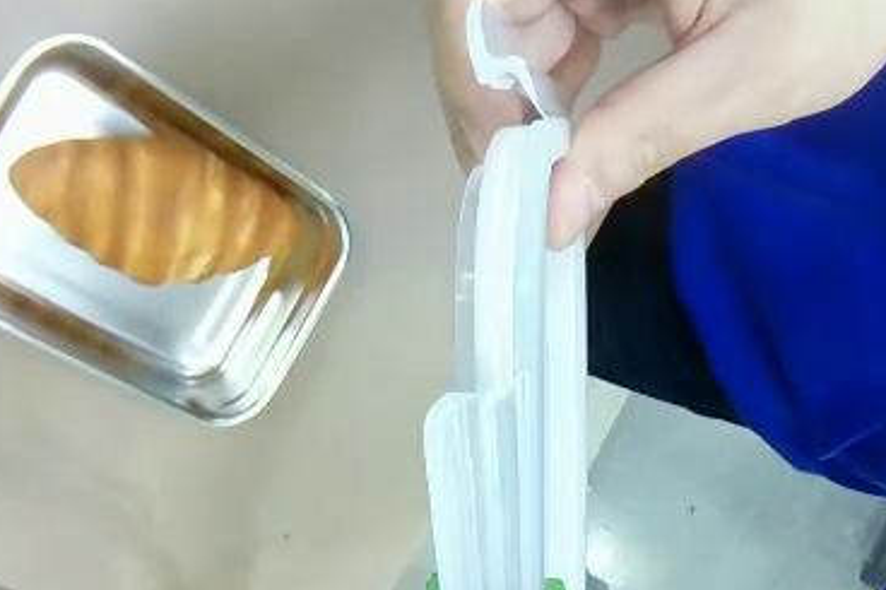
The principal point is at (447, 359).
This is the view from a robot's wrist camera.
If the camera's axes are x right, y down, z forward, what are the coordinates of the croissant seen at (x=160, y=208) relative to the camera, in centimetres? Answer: -12.9, -7.1, 37.9
